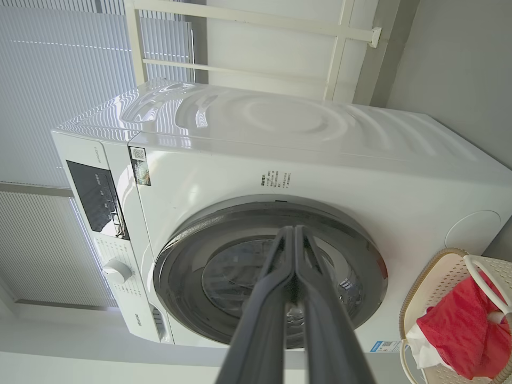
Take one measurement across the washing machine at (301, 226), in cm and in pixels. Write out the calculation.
Actual span ≈ 78.3 cm
Endpoints: (78, 202), (487, 246)
Span in pixels = √((487 - 78)² + (246 - 202)²) = 411 px
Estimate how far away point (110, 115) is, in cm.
47.1
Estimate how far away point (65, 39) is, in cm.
114.9
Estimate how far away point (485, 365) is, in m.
0.430
